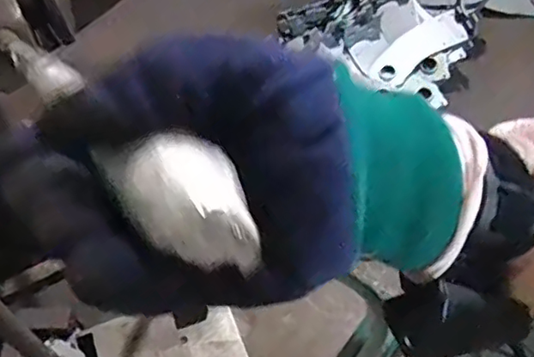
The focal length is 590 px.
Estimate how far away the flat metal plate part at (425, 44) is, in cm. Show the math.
Edges: (373, 78), (459, 23)
Actual size ≈ 15.6 cm
Size in pixels = sqrt((459 - 373)^2 + (78 - 23)^2) = 102 px
Depth = focal length * actual size / size in pixels = 590 * 15.6 / 102 = 90.2 cm
